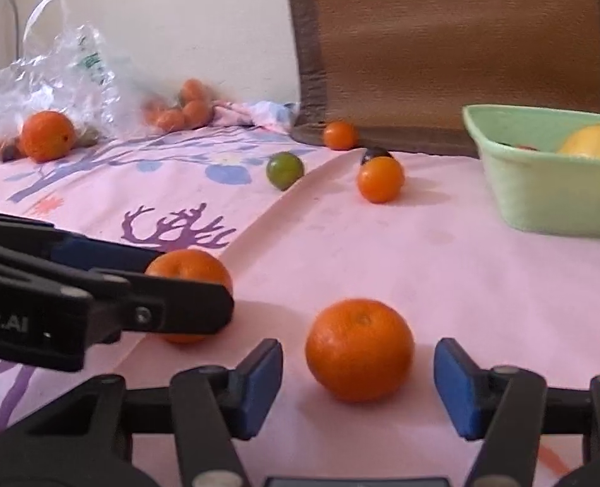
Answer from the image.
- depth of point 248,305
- 21.9 centimetres
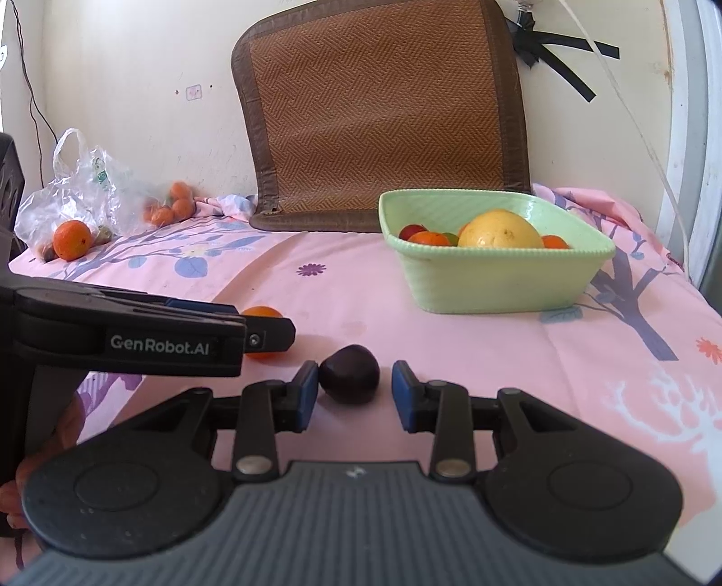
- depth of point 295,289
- 26.3 centimetres
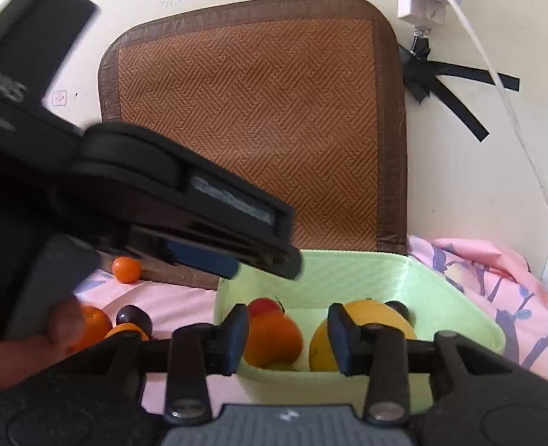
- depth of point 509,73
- 32.3 centimetres
